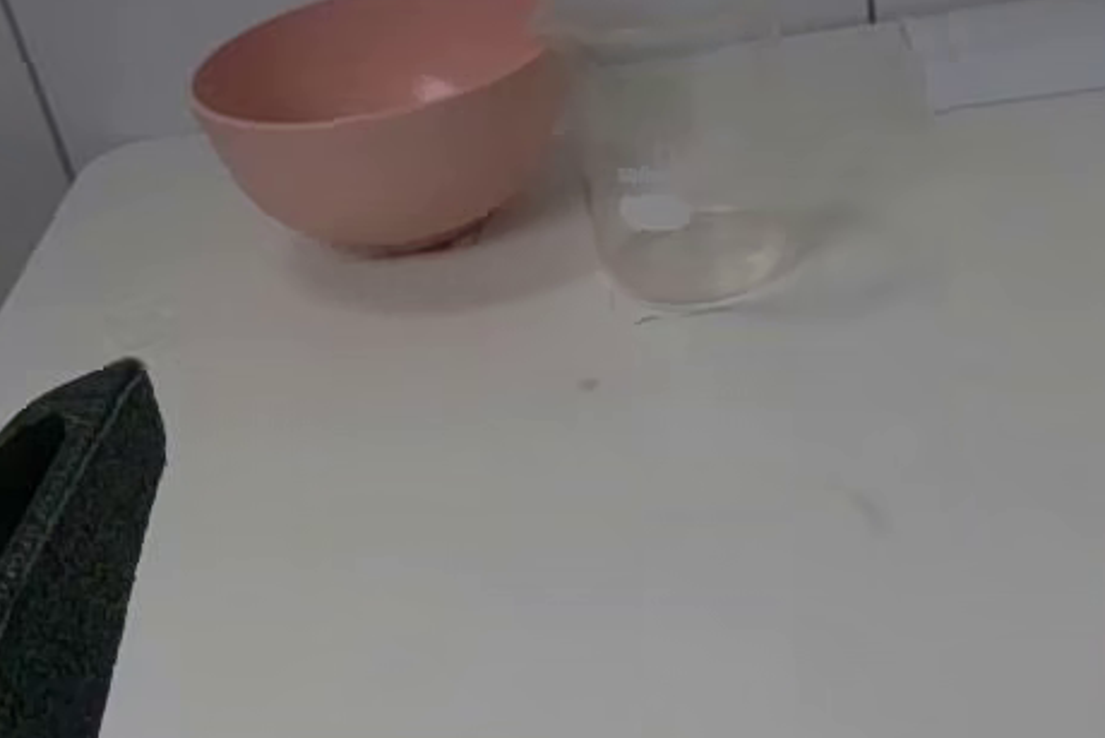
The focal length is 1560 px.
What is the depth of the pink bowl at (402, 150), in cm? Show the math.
True size ≈ 12.6 cm
Opposite edges: (231, 171), (555, 63)
Apparent size = √((555 - 231)² + (171 - 63)²) = 342 px
Depth = focal length × true size / apparent size = 1560 × 12.6 / 342 = 57.5 cm
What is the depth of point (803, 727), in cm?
38.1
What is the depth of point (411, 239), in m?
0.594
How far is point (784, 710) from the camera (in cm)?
38.6
